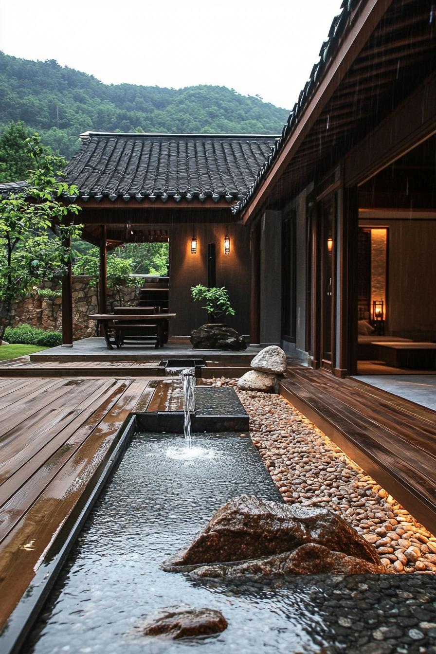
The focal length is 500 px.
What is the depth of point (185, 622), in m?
1.42
